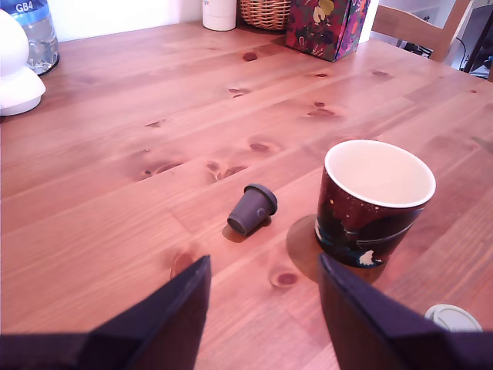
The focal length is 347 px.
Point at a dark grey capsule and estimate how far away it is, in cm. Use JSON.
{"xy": [252, 208], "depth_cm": 30.3}
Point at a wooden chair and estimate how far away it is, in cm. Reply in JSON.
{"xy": [419, 26], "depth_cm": 84.8}
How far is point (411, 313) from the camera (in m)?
0.083
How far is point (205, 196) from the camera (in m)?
0.347
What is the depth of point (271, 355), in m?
0.234
